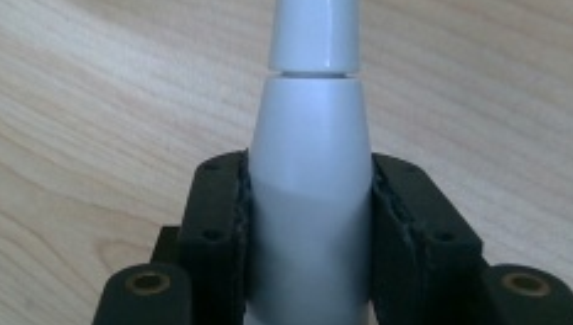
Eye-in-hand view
* **distance the spot at pixel (40, 139) to the electric toothbrush located at (316, 114):** 109 mm
* **farther from camera (the spot at pixel (156, 20) vs the electric toothbrush located at (316, 114)):** The spot at pixel (156, 20)
* **which nearer the spot at pixel (438, 232) or the spot at pixel (28, 62):** The spot at pixel (438, 232)
* **lens-to-spot at pixel (40, 139) distance:** 163 mm
* **sensor-to-spot at pixel (296, 212) distance:** 92 mm
* **true distance the spot at pixel (47, 171) to the spot at pixel (28, 62):** 36 mm
* **depth at the spot at pixel (529, 35):** 163 mm
